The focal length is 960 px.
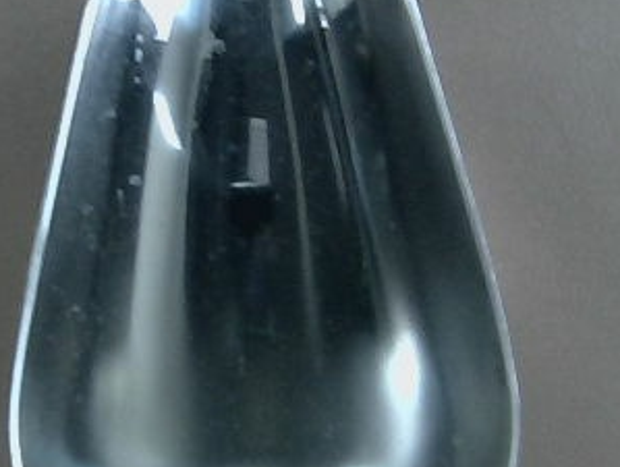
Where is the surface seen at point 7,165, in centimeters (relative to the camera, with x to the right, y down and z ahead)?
(-7.3, -1.7, 22.4)

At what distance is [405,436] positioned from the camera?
222 mm

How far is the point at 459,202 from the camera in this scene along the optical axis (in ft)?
0.737

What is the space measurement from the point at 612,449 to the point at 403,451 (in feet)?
0.175

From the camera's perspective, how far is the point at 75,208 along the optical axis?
20.5 cm

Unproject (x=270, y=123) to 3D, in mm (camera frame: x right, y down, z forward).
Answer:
(-9, -25, 222)

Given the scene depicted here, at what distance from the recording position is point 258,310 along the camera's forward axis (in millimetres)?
221

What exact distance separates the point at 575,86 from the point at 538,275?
0.046 meters

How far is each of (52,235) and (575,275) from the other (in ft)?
0.405

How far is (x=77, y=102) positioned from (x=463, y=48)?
0.304ft

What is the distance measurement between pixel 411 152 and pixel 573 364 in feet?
0.211

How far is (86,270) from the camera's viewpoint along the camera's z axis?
210 mm

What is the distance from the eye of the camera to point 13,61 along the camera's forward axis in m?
0.224

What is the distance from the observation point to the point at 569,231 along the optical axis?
9.37 inches

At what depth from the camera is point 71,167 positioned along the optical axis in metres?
0.204

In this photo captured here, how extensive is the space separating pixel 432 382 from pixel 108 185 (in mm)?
86

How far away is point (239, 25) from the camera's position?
8.73 inches

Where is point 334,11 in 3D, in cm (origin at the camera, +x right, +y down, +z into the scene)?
(0.6, -5.2, 22.5)
